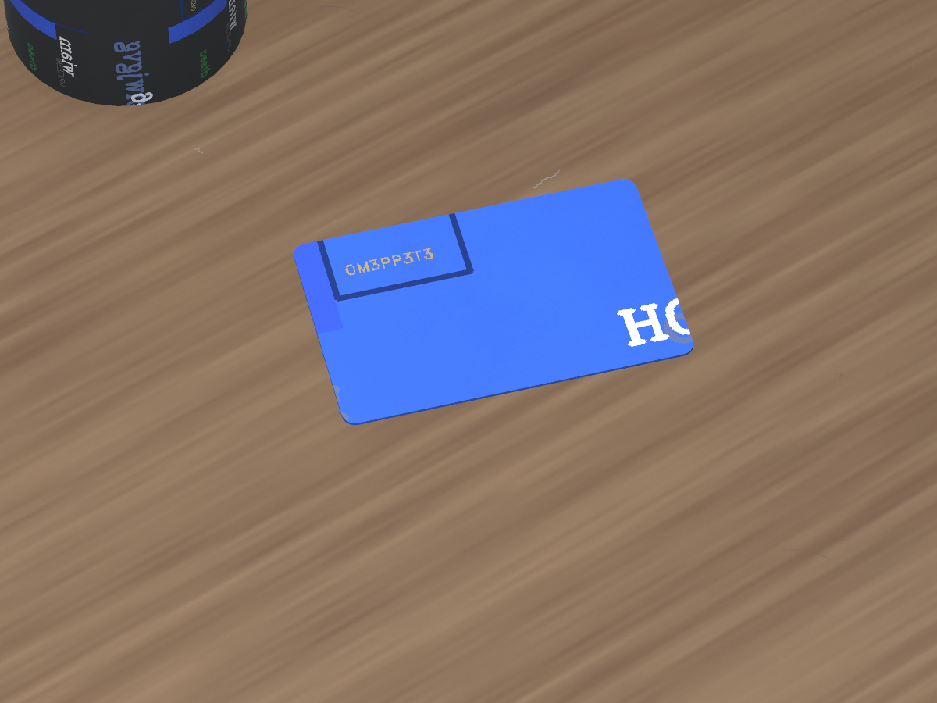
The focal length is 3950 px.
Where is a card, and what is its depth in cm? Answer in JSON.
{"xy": [491, 301], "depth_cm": 94.4}
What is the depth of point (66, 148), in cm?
97.0
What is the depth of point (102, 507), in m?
0.909
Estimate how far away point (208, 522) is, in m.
0.907
